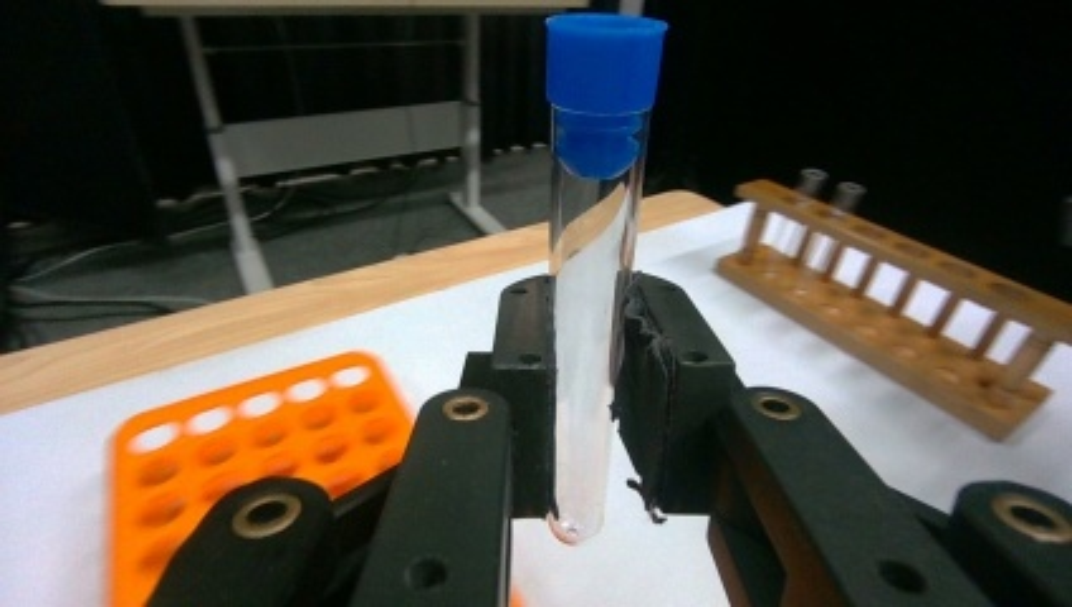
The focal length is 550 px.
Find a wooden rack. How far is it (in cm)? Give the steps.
Pixel: (979, 385)
Edges: (864, 359), (914, 240)
Span in the image = sqrt((914 - 864)**2 + (359 - 240)**2) = 129 px
Physical span ~ 9.1 cm
Depth = focal length * physical span / span in the image = 550 * 9.1 / 129 = 38.8 cm
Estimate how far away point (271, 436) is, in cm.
25.5
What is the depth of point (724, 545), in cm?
7.4
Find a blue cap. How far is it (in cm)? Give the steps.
Pixel: (605, 46)
Edges: (547, 63), (658, 63)
Span in the image = 658 - 547 = 111 px
Physical span ~ 1.3 cm
Depth = focal length * physical span / span in the image = 550 * 1.3 / 111 = 6.4 cm
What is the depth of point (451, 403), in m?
0.073
